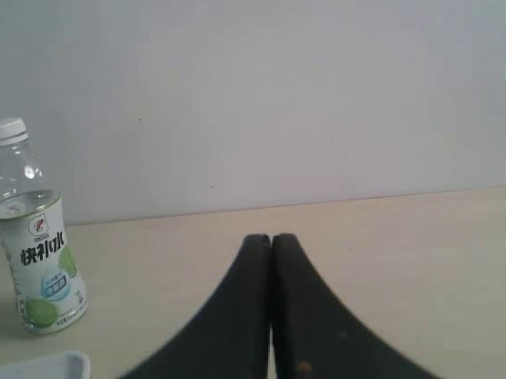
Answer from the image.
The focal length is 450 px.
Would the bottle located at [36, 256] have to move rightward in the picture to reach its centre? Answer in JSON. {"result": "yes"}
After spinning the image half a turn, is the bottle located at [36, 256] on the right-hand side? Answer in JSON. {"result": "yes"}
